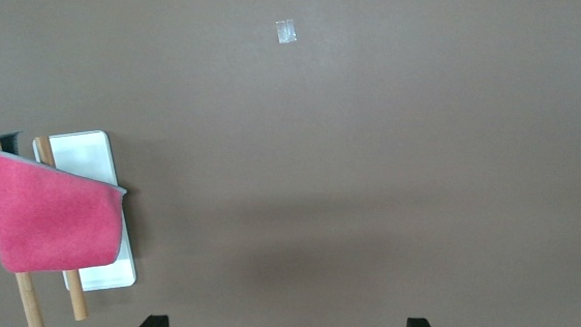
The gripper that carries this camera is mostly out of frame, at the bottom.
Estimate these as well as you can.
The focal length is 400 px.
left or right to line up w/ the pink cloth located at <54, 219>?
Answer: Left.
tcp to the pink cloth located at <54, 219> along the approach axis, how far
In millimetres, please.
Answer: About 319 mm.
